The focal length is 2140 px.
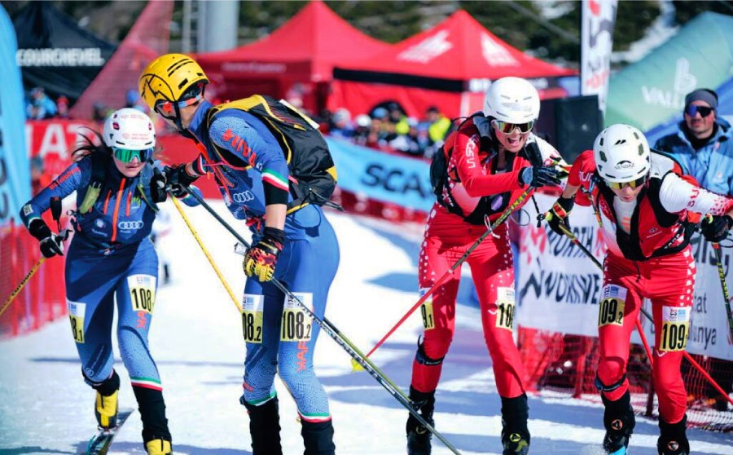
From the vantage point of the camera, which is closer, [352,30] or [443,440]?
[443,440]

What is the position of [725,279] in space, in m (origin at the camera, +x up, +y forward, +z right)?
(-0.35, 14.48, 2.43)

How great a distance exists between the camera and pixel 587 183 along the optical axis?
12125 millimetres

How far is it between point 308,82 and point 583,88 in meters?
31.0

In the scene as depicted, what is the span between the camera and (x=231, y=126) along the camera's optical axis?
1026 centimetres

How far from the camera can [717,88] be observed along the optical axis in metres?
17.2

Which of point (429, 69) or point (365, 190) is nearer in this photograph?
point (365, 190)

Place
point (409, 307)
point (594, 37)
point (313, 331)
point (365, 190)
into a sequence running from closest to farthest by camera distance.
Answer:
point (313, 331), point (594, 37), point (409, 307), point (365, 190)

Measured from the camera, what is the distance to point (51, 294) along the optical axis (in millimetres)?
23016

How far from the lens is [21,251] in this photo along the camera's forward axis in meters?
21.5

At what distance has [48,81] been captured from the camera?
1700 inches

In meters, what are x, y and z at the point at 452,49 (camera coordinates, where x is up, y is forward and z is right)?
(3.61, 43.37, 1.74)

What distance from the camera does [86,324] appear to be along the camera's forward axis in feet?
40.9

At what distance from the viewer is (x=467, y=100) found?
42844 mm

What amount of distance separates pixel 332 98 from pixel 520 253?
3126 centimetres

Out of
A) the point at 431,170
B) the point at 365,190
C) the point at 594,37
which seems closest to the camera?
the point at 431,170

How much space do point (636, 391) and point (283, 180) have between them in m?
6.83

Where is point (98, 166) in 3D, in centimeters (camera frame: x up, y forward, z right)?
(35, 1237, -155)

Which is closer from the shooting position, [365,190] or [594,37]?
[594,37]

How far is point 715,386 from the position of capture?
13.3 m

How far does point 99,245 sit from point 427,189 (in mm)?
20322

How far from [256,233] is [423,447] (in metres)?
2.00

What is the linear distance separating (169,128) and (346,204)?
7.68 metres
